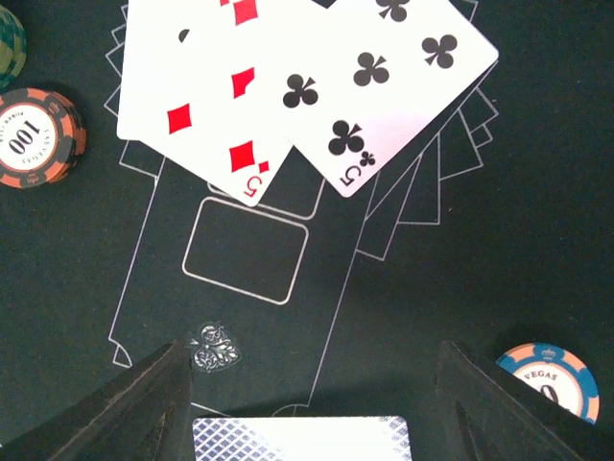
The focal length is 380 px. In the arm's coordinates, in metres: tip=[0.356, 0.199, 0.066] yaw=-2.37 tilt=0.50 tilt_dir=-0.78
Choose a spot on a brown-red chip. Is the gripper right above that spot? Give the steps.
Brown-red chip: at (34, 134)
Where the gripper would land: (315, 322)
Gap right in the image ≈ -0.111 m
Gap up in the image ≈ 0.076 m
Image right, in the arm's axes = (cos(yaw), sin(yaw)) = (cos(-2.37), sin(-2.37)) = (-0.717, -0.697)
Image up, in the arm's axes = (-sin(yaw), cos(yaw)) = (0.697, -0.717)
Move = gap right · image right + gap up · image up = -0.111 · (-0.717, -0.697) + 0.076 · (0.697, -0.717) = (0.133, 0.023) m
New position = tip + move = (0.356, 0.199) + (0.133, 0.023) = (0.489, 0.222) m
Length of the move = √(0.133² + 0.023²) = 0.135 m
Lined up (within 0.02 m)? 0.135 ≥ 0.02, so no
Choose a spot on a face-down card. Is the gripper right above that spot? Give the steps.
Face-down card: at (300, 439)
Where the gripper would land: (315, 322)
Gap right in the image ≈ -0.006 m
Gap up in the image ≈ -0.045 m
Image right, in the arm's axes = (cos(yaw), sin(yaw)) = (cos(-2.37), sin(-2.37)) = (-0.717, -0.697)
Image up, in the arm's axes = (-sin(yaw), cos(yaw)) = (0.697, -0.717)
Move = gap right · image right + gap up · image up = -0.006 · (-0.717, -0.697) + (-0.045) · (0.697, -0.717) = (-0.027, 0.036) m
New position = tip + move = (0.356, 0.199) + (-0.027, 0.036) = (0.329, 0.235) m
Length of the move = √((-0.027)² + 0.036²) = 0.045 m
Lined up (within 0.02 m)? 0.045 ≥ 0.02, so no
